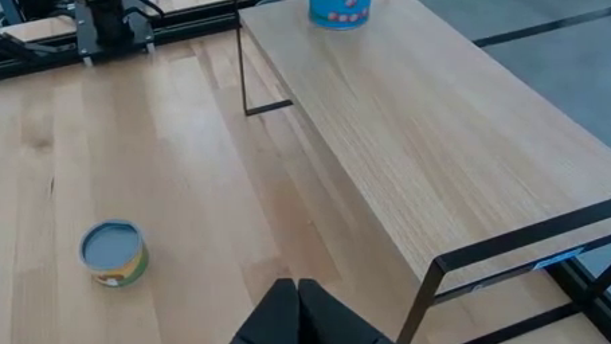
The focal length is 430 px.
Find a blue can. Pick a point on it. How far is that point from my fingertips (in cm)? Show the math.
Where the fingertips would meet: at (292, 297), depth ~ 10.9 cm
Blue can: at (347, 16), depth ~ 45.6 cm
Ahead = object depth - fingertip depth = 45.6 - 10.9 = 34.7 cm
Right of the fingertips ~ 9.2 cm
Down from the fingertips ~ -23.7 cm
Straight-line distance = sqrt(ahead**2 + right**2 + down**2) = sqrt(34.7**2 + 9.2**2 + (-23.7)**2) = 43.0 cm
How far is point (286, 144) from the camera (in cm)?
57.6
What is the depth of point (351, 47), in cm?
44.0
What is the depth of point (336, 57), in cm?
43.1
